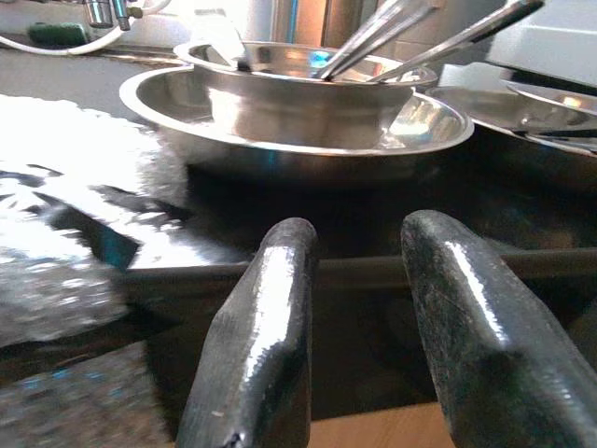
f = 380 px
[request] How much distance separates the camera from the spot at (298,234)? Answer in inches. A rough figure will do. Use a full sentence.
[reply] The camera sees the spot at (298,234) at a depth of 3 inches.
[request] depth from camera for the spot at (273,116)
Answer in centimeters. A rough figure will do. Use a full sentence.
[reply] Seen from the camera, the spot at (273,116) lies at a depth of 19 centimeters.
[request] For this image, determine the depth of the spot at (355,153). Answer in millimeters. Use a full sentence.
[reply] The spot at (355,153) appears at a camera distance of 159 millimeters.
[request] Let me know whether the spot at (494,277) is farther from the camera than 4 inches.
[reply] Nope.
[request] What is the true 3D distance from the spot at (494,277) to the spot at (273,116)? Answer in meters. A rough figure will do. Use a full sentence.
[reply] Going straight from the spot at (494,277) to the spot at (273,116) covers 0.15 meters.
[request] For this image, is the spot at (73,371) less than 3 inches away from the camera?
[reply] Nope.
